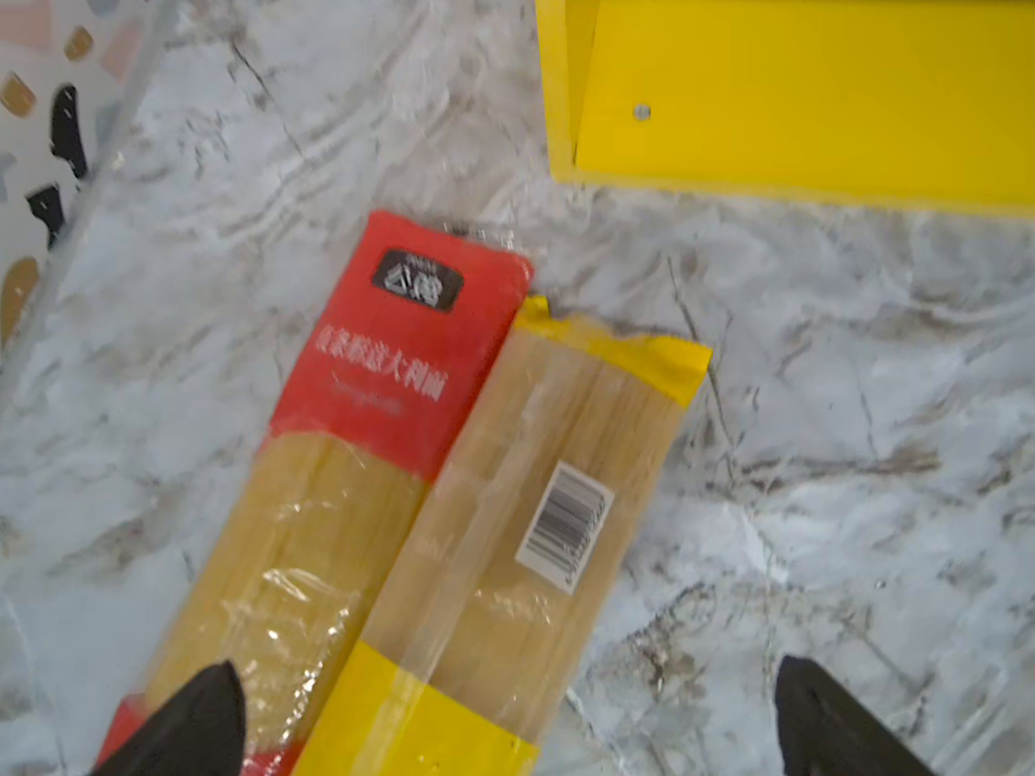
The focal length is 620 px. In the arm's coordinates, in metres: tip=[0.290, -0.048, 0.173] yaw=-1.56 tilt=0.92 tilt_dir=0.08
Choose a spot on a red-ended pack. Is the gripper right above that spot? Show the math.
Red-ended pack: pixel (389, 372)
Going straight down, the gripper lands at: (542, 689)
Offset right in the image ≈ -0.061 m
Offset up in the image ≈ 0.113 m
Image right, in the arm's axes = (cos(yaw), sin(yaw)) = (cos(-1.56), sin(-1.56)) = (0.011, -1.000)
Image up, in the arm's axes = (-sin(yaw), cos(yaw)) = (1.000, 0.011)
Move = offset right × image right + offset up × image up = -0.061 × (0.011, -1.000) + 0.113 × (1.000, 0.011) = (0.112, 0.062) m
Target = tip + move = (0.290, -0.048) + (0.112, 0.062) = (0.402, 0.014) m
Distance to move = √(0.112² + 0.062²) = 0.128 m
Lined up (within 0.02 m)? 0.128 ≥ 0.02, so no
